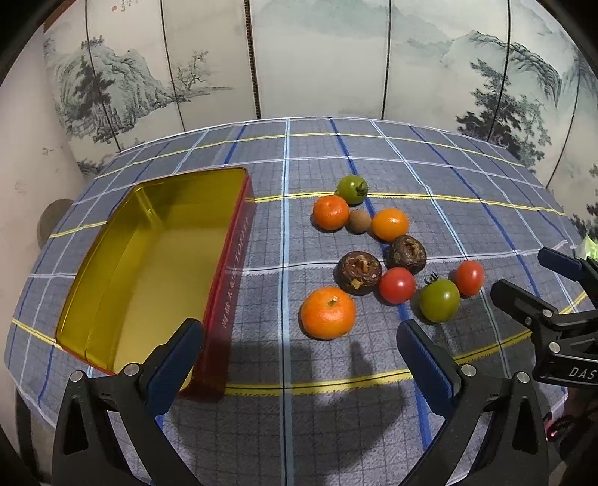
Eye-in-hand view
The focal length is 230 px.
> How broad is the orange at (329, 311)? No need to be exact.
4 cm.
> Say the depth of the red tomato at (397, 284). No need to be exact.
17 cm.
> Could you estimate how far the green tomato at (351, 188) is from the camera? No need to be exact.
25 cm.
> please estimate depth for the orange at (329, 311)
No need to be exact.
15 cm.
